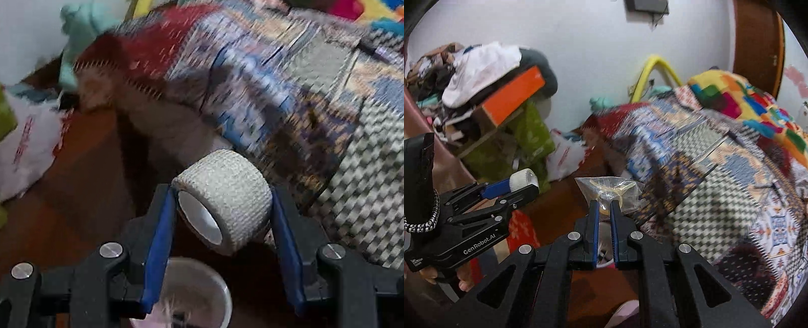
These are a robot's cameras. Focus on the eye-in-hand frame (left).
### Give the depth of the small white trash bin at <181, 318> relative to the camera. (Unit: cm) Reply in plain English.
I'd estimate 64.0 cm.

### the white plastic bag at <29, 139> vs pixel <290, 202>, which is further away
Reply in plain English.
Probably the white plastic bag at <29, 139>.

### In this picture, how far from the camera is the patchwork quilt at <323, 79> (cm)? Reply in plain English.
Roughly 49.1 cm from the viewpoint.

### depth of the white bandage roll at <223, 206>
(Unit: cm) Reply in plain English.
Around 10.4 cm.

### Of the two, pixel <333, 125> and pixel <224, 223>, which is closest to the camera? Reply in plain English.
Pixel <224, 223>.

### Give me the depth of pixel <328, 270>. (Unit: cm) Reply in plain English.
Close to 7.6 cm.

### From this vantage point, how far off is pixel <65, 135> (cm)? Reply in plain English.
About 94.2 cm from the camera.

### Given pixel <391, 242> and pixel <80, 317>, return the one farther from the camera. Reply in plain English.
I think pixel <391, 242>.

